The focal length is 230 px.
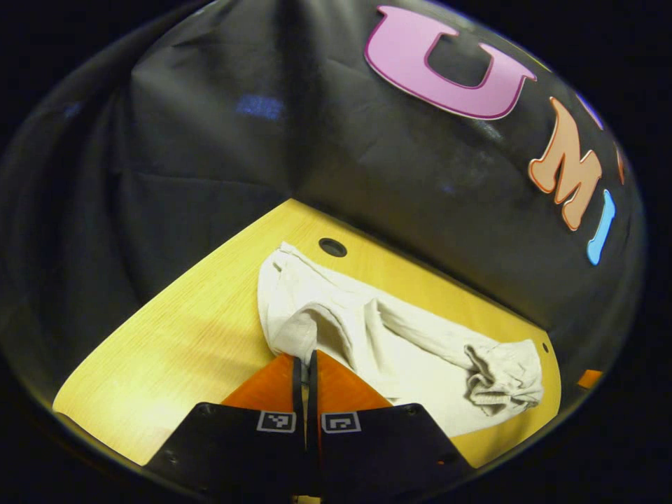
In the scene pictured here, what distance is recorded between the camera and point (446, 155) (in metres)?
0.33

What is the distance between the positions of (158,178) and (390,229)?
1.572 feet

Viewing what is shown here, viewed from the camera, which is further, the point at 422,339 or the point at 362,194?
the point at 362,194

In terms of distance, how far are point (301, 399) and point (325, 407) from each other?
0.040 feet

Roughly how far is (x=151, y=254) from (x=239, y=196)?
10.04 inches

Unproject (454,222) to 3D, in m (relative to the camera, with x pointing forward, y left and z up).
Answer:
(0.397, -0.236, 0.067)

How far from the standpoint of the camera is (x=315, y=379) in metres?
0.10

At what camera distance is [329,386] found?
0.09 meters

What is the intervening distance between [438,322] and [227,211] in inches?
17.33

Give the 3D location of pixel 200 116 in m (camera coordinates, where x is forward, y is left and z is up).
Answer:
(0.268, 0.225, 0.273)

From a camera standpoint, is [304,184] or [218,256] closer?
[218,256]

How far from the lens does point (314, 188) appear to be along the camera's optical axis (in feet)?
1.41

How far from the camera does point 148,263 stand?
372 mm

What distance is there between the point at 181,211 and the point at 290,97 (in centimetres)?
32.2

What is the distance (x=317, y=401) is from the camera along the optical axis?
0.08m

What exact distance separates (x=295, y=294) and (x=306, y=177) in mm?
293

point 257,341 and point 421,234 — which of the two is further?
point 421,234

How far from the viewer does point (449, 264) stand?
1.529 ft

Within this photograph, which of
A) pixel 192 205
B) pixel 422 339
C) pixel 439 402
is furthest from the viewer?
pixel 192 205

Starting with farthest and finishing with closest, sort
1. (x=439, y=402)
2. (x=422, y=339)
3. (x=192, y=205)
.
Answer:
(x=192, y=205) → (x=422, y=339) → (x=439, y=402)

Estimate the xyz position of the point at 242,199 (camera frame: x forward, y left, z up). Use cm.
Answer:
(41.8, 18.9, 12.3)

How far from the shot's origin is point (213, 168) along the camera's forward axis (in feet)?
1.14

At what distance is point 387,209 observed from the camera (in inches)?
16.61
